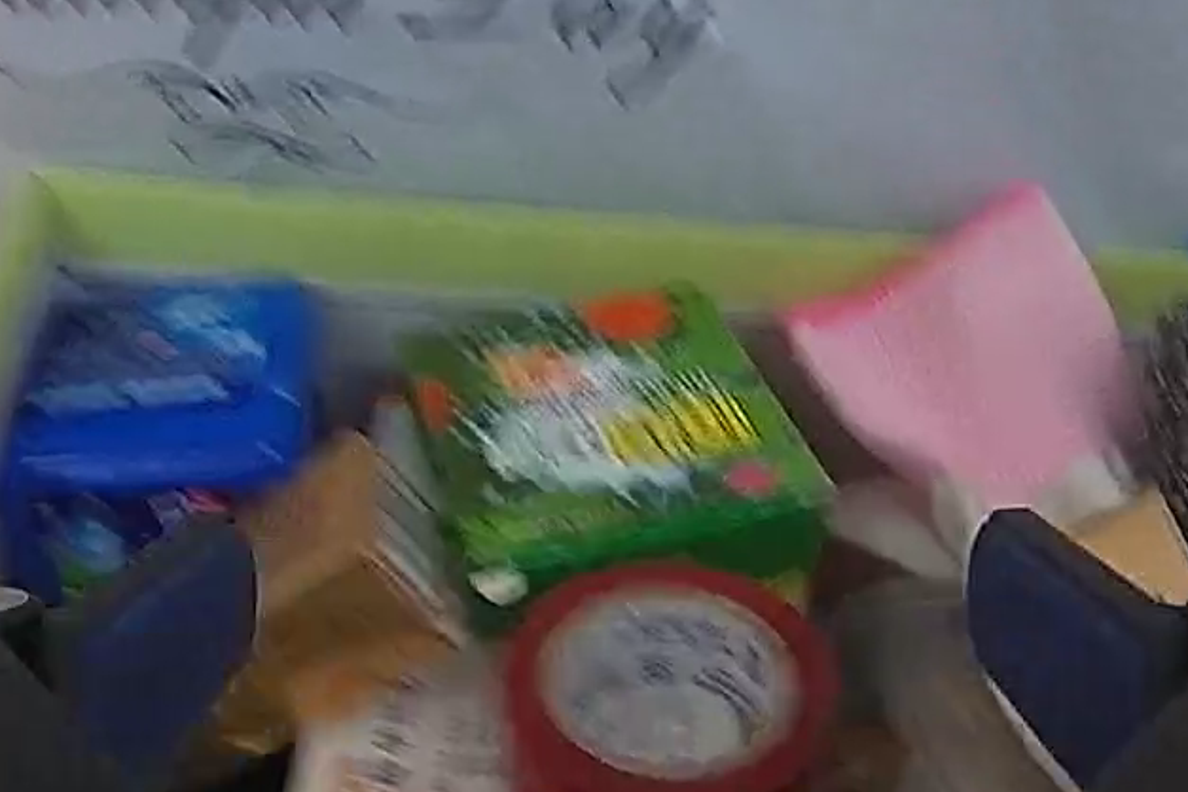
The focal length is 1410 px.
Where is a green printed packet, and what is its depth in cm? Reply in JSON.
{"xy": [609, 451], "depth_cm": 22.8}
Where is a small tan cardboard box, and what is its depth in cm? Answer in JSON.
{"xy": [336, 575], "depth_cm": 19.0}
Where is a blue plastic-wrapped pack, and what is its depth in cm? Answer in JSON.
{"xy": [167, 400], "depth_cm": 22.6}
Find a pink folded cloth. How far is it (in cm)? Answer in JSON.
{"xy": [961, 374], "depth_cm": 25.4}
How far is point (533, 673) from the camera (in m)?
0.188
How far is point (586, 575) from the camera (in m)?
0.203
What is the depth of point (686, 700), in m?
0.187
